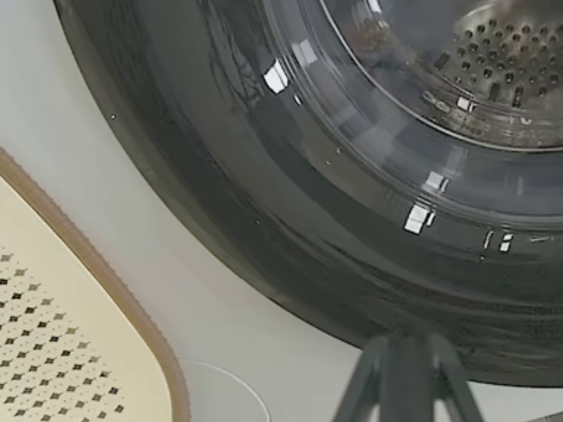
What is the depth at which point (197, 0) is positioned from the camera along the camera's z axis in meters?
0.357

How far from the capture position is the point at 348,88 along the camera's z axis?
0.391 meters

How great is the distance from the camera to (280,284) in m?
0.405

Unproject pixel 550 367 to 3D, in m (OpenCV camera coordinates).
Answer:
(0.153, 0.091, 0.387)

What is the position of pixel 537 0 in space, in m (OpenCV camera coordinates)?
(0.129, -0.107, 0.346)

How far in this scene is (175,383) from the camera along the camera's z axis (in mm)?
467

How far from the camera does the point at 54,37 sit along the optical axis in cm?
42.0

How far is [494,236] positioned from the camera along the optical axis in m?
0.380

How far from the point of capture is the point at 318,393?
0.519 metres

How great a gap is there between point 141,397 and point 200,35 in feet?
0.780

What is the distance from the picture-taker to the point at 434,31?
1.220 feet

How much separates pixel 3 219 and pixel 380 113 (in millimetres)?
233

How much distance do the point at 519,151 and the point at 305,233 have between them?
0.413 ft

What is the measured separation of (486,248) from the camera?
0.382m

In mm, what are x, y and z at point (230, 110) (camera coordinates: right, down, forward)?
(-24, -51, 378)

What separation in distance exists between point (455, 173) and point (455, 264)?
51mm
